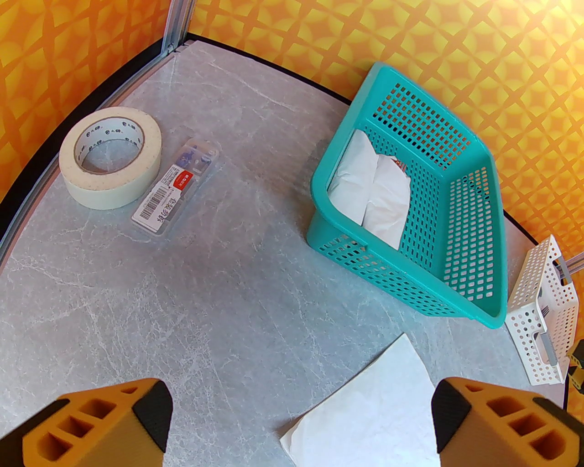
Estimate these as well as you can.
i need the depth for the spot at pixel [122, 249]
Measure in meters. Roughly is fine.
The depth is 0.26 meters.
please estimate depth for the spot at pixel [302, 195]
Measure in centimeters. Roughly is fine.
Around 36 centimeters.
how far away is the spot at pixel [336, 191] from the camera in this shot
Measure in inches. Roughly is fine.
Close to 14 inches.
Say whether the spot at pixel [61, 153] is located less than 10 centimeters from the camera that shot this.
no
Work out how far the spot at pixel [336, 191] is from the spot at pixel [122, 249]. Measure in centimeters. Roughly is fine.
About 24 centimeters apart.
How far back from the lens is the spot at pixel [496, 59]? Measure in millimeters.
I'd say 338 millimeters.
